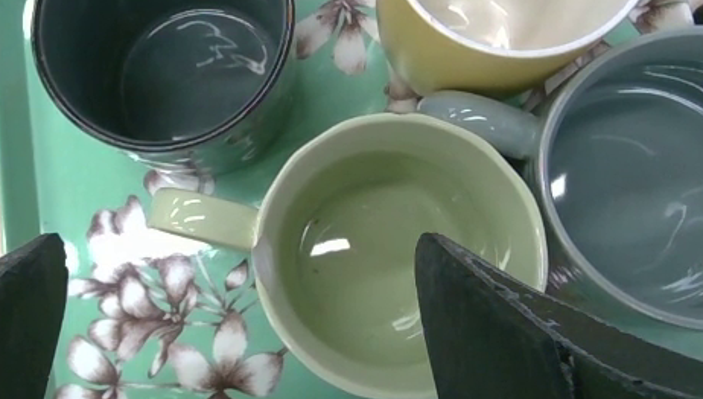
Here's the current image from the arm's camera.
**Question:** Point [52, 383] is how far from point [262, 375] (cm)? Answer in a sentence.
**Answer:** Taking depth into account, point [262, 375] and point [52, 383] are 9.3 centimeters apart.

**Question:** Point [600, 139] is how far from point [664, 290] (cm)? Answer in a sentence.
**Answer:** Taking depth into account, point [664, 290] and point [600, 139] are 6.7 centimeters apart.

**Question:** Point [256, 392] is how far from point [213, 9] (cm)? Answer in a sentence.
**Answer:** Taking depth into account, point [213, 9] and point [256, 392] are 16.6 centimeters apart.

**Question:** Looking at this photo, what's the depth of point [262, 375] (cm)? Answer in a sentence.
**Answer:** Point [262, 375] is at a depth of 28.2 centimeters.

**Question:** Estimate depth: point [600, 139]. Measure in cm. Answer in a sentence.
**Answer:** The distance from the camera to point [600, 139] is 30.2 centimeters.

